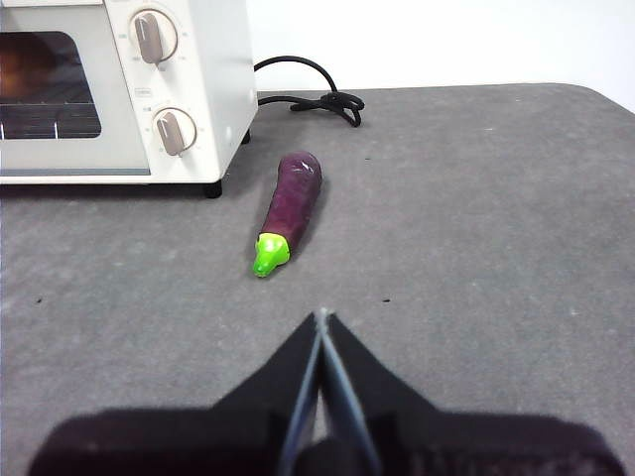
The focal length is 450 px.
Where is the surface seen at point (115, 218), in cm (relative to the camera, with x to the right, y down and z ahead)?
(-19.5, -1.7, 41.7)

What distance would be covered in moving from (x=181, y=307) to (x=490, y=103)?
0.56m

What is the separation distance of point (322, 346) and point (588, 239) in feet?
1.13

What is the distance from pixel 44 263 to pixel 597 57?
32.22 inches

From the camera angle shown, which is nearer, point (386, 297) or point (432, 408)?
point (432, 408)

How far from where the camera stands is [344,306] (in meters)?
0.31

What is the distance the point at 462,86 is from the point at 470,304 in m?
0.55

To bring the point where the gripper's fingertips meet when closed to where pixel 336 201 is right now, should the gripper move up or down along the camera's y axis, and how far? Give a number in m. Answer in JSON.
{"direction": "up", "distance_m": 0.060}

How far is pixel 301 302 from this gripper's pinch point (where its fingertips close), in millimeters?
185

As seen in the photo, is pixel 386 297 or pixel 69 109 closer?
pixel 386 297

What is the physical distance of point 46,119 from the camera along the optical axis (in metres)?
0.39

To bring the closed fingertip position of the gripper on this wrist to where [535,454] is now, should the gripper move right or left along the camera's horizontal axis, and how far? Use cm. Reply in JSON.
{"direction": "right", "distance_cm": 2.5}

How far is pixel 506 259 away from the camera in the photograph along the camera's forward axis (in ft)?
1.16

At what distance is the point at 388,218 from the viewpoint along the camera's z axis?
16.11 inches

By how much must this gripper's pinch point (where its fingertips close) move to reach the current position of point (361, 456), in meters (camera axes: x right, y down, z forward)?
(0.006, 0.012, -0.056)

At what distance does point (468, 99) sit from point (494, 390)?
1.807 feet

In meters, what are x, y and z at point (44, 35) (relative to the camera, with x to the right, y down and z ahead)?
(-0.220, -0.158, 0.349)

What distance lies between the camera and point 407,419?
0.186ft

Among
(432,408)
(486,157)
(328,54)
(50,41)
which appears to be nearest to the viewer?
(432,408)

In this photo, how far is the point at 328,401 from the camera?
11.1cm

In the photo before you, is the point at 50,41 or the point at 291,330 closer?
the point at 291,330

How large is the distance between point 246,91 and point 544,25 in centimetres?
49.6

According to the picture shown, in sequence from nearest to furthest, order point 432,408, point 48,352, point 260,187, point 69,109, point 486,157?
point 432,408 < point 48,352 < point 69,109 < point 260,187 < point 486,157

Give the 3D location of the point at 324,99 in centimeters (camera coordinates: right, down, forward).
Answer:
(-0.1, -19.1, 62.4)

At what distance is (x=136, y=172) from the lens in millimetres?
413

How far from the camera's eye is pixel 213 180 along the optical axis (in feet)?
1.36

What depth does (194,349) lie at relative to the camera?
283 millimetres
